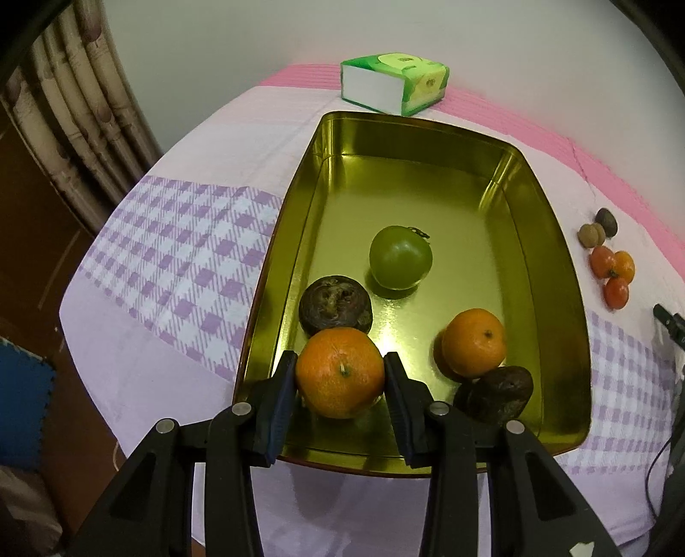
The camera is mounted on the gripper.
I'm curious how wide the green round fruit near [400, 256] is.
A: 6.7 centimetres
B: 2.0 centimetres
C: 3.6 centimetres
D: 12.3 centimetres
C
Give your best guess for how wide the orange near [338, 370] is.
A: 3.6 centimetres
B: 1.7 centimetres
A
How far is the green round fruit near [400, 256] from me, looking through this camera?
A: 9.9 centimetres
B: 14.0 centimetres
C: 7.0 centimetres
B
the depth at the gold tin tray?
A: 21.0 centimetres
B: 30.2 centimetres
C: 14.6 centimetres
A
